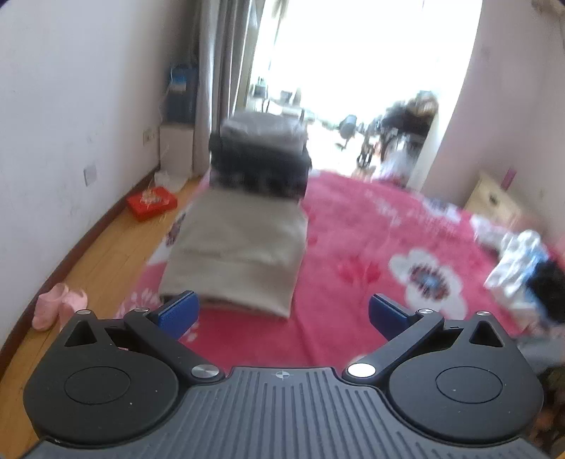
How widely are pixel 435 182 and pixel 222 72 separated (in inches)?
62.98

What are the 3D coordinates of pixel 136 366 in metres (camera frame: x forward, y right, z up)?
(0.056, -0.039, -0.036)

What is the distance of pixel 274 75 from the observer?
2.104 meters

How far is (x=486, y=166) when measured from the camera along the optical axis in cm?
143.1

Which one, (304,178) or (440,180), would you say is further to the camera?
(440,180)

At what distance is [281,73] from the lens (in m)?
2.119

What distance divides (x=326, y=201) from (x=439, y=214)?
0.483 meters

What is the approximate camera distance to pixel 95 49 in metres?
0.620

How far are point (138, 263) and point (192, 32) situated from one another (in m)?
1.261

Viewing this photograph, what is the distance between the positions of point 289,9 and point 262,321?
2555 mm

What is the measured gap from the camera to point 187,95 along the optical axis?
1263 mm

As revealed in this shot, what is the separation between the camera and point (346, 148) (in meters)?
2.301

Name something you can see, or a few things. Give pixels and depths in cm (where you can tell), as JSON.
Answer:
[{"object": "wooden floor", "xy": [105, 261], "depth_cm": 96.3}, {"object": "red box", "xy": [152, 202], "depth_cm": 124.5}, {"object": "white wall", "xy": [70, 106]}]

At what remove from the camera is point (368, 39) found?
201.0 centimetres

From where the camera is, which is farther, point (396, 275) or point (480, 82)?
point (480, 82)

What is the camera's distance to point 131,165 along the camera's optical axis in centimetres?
120.2

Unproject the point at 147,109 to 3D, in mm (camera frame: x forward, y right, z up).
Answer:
(1159, -715, 652)

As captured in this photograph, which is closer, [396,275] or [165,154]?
[396,275]
